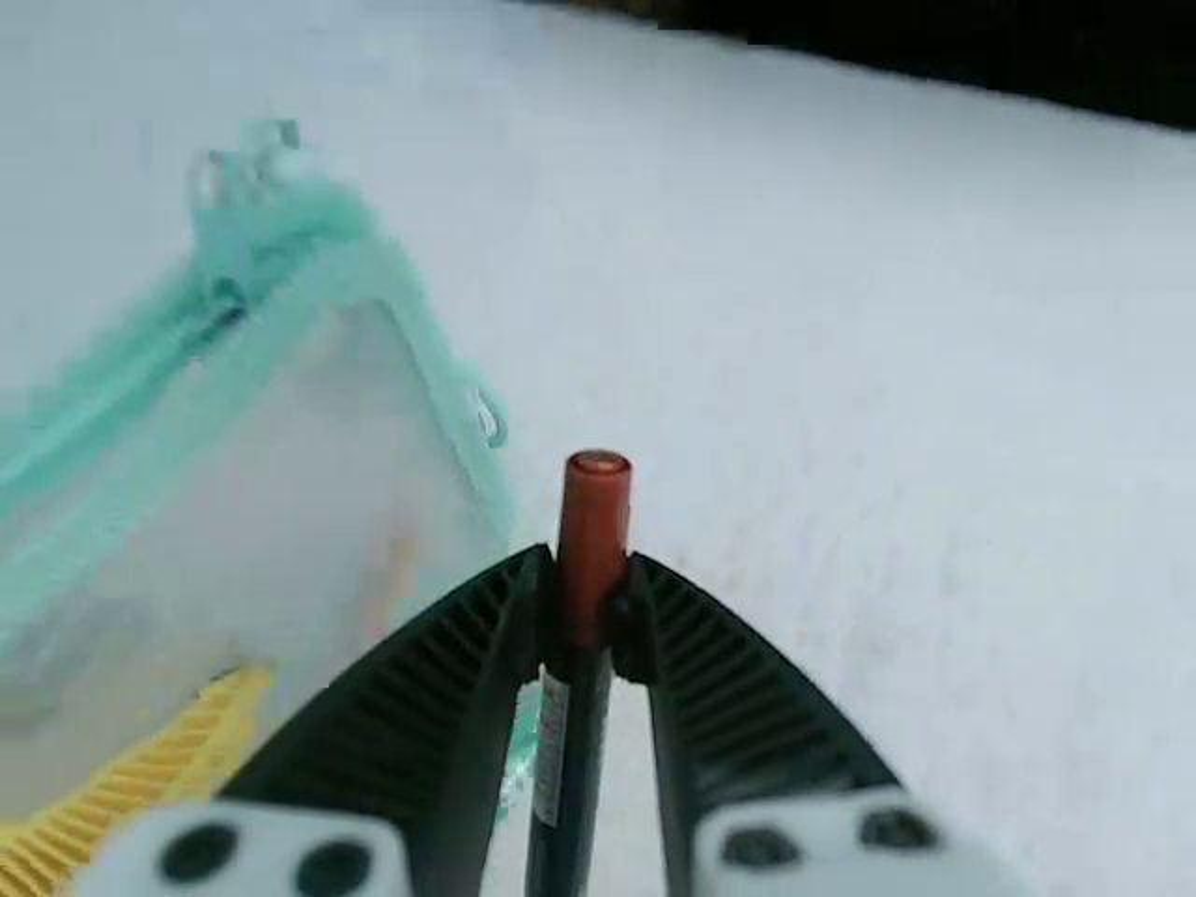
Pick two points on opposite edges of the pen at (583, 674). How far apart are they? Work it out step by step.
Physical size ≈ 1.1 cm
Edge pixels: (544, 670), (609, 678)
Size in the image = √((609 − 544)² + (678 − 670)²) = 65 px
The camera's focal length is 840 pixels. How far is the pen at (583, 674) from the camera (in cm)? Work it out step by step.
Depth = focal length × physical size ÷ size in the image = 840 × 1.1 ÷ 65 = 14.2 cm
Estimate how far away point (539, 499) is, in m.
0.324
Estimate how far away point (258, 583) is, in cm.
30.2
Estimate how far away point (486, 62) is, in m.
0.404
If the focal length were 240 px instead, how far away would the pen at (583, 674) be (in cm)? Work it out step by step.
Depth = focal length × physical size ÷ size in the image = 240 × 1.1 ÷ 65 = 4.1 cm
